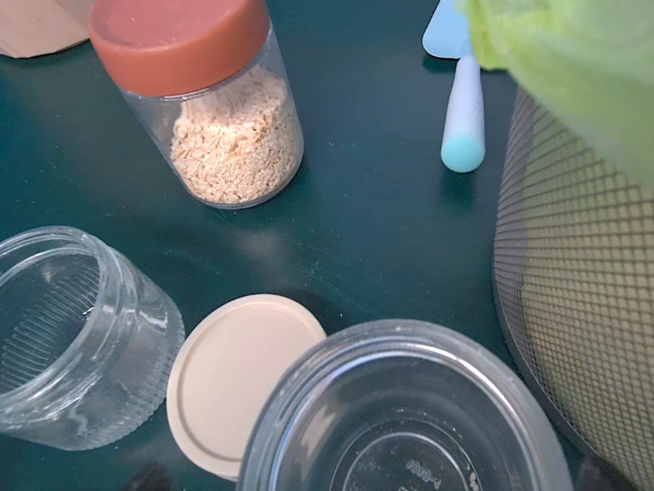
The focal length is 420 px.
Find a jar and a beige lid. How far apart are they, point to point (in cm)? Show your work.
Jar: pixel (182, 36), depth ≈ 18.1 cm
Beige lid: pixel (236, 357), depth ≈ 20.8 cm
Offset across the image ≈ 13.7 cm
Depth offset = 20.8 − 18.1 = 2.7 cm
Distance = √(offset across the image² + depth offset²) = √(13.7² + 2.7²) = 14.0 cm
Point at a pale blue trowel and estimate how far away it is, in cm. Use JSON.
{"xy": [447, 34], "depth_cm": 33.6}
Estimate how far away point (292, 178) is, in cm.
28.2
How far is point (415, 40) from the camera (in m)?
0.35
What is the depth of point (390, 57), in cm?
34.3
